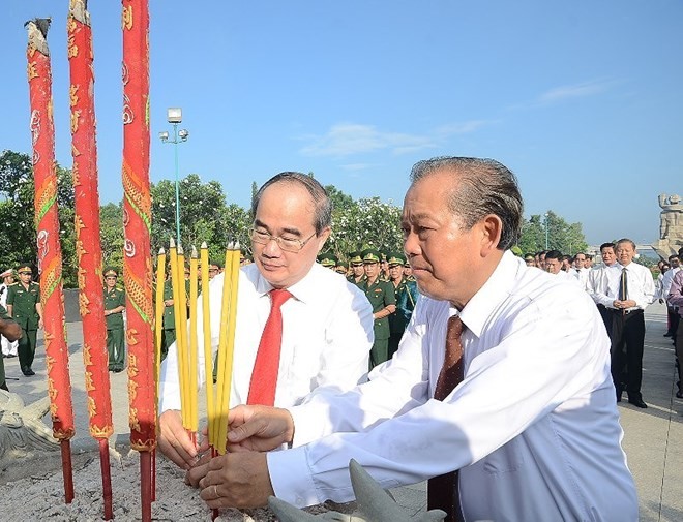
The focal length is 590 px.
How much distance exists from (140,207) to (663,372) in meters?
9.56

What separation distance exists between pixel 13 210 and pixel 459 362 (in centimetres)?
1314

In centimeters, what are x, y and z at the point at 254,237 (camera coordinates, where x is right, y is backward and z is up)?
(-32, -218, 9)

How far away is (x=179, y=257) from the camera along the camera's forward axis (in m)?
1.50

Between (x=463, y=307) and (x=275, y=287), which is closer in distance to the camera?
(x=463, y=307)

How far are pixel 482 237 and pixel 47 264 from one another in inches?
47.8

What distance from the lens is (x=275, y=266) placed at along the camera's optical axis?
2.19 meters

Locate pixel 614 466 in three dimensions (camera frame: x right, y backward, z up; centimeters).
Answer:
(72, -156, -54)

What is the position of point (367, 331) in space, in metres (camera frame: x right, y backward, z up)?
(0.11, -2.43, -0.29)

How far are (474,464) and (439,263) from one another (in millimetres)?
569

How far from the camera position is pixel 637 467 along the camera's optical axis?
4.81 meters

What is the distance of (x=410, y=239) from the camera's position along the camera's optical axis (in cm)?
162

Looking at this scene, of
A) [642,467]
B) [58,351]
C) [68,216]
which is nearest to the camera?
[58,351]

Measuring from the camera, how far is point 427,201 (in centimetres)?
157

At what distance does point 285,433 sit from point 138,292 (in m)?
0.67

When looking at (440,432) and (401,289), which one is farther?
(401,289)

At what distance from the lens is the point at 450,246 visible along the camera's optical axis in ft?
5.15

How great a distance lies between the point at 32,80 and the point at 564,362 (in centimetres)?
158

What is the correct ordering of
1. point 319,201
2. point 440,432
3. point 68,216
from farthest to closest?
point 68,216
point 319,201
point 440,432

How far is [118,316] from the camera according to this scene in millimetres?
10484

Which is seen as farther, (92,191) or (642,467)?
(642,467)

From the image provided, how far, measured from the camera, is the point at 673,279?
7.73 metres

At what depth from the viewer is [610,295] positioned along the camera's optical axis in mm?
8039
